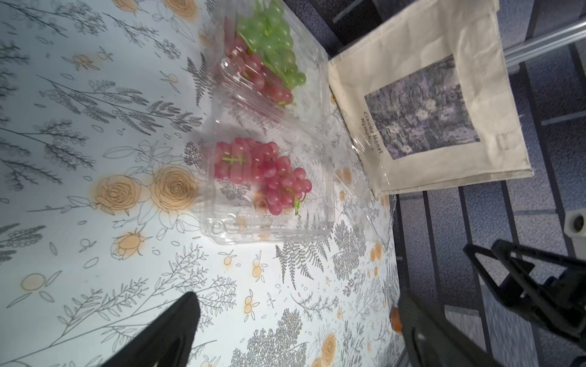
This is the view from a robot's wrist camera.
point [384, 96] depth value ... 42 cm
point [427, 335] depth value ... 7 cm
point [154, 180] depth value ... 18 cm
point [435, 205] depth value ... 64 cm
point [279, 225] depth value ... 29 cm
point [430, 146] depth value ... 44 cm
